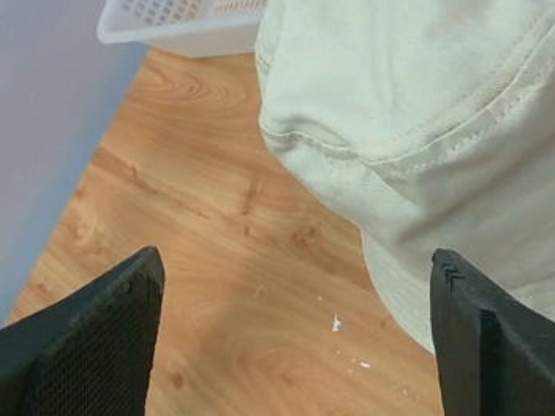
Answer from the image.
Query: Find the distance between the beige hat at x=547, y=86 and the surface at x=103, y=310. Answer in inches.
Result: 5.3
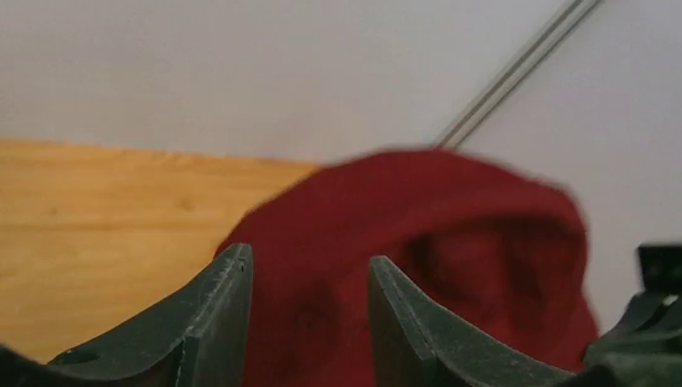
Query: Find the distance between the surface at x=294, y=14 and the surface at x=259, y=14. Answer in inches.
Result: 1.6
